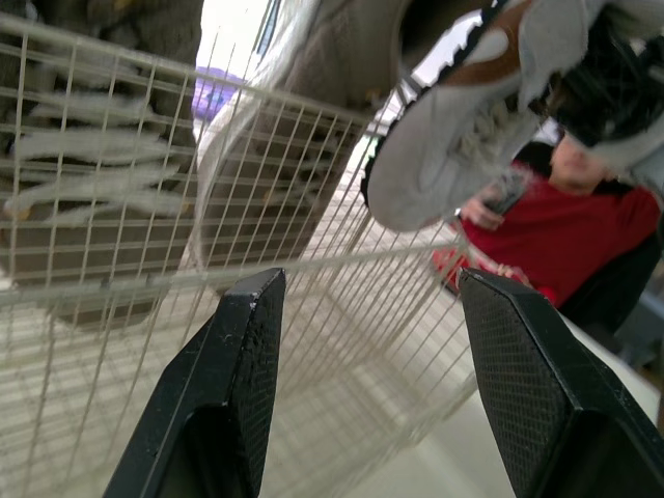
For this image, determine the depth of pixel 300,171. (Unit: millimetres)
Pixel 300,171 sits about 250 mm away.
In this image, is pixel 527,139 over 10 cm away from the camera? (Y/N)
Y.
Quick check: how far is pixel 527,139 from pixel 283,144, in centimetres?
About 13.0 cm.
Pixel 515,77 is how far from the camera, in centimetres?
17.3 cm.
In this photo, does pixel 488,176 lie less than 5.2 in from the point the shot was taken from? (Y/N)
N.
